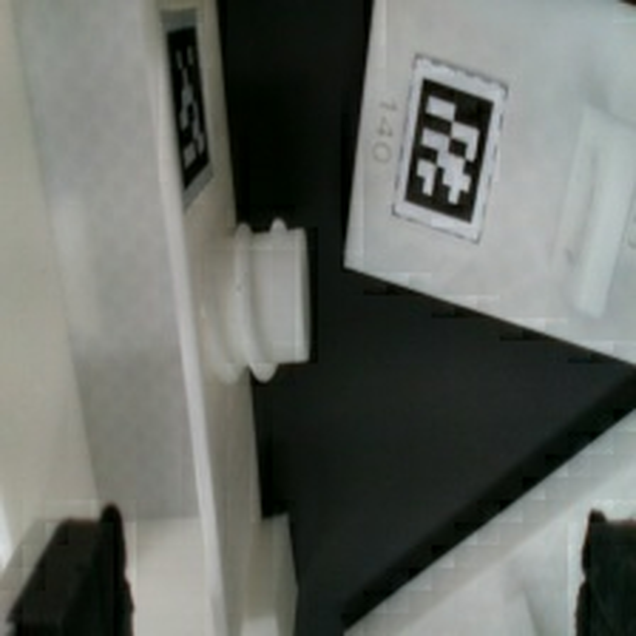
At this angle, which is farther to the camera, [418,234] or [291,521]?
[291,521]

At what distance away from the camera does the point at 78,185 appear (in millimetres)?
150

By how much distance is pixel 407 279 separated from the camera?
137 mm

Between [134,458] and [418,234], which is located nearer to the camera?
[418,234]

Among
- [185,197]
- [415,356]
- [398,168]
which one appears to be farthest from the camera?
[415,356]

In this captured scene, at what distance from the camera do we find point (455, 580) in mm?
162

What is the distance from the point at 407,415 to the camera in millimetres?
161

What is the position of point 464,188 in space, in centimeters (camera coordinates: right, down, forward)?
(4.1, -2.0, 13.1)

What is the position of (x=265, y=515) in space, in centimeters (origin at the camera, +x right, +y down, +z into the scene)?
(-2.2, 4.4, 17.3)

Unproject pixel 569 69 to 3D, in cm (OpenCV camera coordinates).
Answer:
(6.7, -3.7, 12.3)

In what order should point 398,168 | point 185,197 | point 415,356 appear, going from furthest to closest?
point 415,356 → point 398,168 → point 185,197

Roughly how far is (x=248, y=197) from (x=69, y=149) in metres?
0.059

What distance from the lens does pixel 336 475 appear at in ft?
0.548

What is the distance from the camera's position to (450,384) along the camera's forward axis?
15.7 centimetres

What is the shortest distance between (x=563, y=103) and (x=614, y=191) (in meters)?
0.021

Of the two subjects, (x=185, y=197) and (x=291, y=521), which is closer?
(x=185, y=197)

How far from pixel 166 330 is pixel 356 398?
0.069 m

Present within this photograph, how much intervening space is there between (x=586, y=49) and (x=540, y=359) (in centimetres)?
5.8

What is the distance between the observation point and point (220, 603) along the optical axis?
0.126 meters

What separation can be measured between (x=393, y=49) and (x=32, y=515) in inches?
5.41

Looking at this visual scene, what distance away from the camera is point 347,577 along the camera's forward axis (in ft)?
0.578

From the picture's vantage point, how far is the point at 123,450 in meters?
0.170

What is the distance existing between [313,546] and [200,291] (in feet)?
0.280
